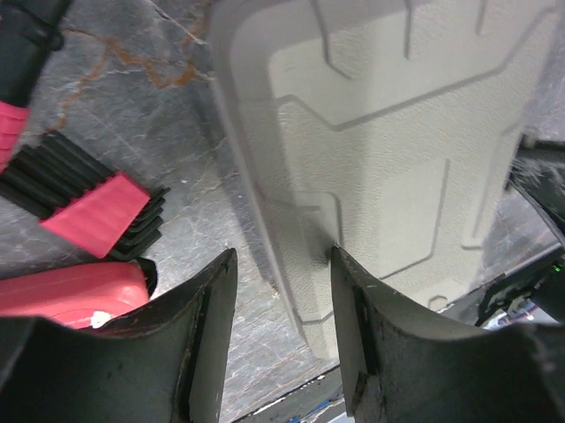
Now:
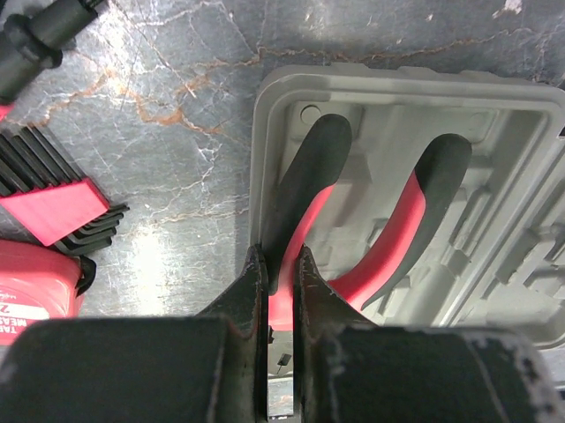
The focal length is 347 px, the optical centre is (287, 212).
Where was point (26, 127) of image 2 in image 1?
[44, 134]
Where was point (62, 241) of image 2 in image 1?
[115, 249]
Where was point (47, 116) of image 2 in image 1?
[61, 115]
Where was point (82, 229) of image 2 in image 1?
[131, 228]
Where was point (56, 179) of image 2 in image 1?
[90, 182]
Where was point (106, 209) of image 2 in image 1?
[148, 198]
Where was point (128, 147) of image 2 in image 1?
[150, 123]
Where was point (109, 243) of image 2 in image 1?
[159, 235]
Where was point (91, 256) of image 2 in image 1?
[146, 254]
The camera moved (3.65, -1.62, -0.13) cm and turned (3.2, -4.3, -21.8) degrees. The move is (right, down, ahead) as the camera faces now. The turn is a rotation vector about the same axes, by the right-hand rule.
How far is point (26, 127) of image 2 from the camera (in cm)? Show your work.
In image 1: (44, 134)
Lens distortion: small
Corrected for the turn = (44, 134) rotated by (-3.2, 4.3, 21.8) degrees = (123, 82)
Parallax in x = 123 - 26 = 97 px
Pixels from centre = 123 - 287 = -164 px
Depth = (focal length · move right - pixels from centre · move ahead) / parallax = (347 · 3.65 - (-164) · (-0.13)) / 97 = (1266.55 - 21.32) / 97 = 1245.23 / 97 = 12.8 cm
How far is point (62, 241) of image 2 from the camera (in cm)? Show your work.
In image 1: (115, 249)
Lens distortion: small
Corrected for the turn = (115, 249) rotated by (-3.2, 4.3, 21.8) degrees = (141, 207)
Parallax in x = 141 - 62 = 79 px
Pixels from centre = 141 - 287 = -146 px
Depth = (focal length · move right - pixels from centre · move ahead) / parallax = (347 · 3.65 - (-146) · (-0.13)) / 79 = (1266.55 - 18.98) / 79 = 1247.57 / 79 = 15.8 cm
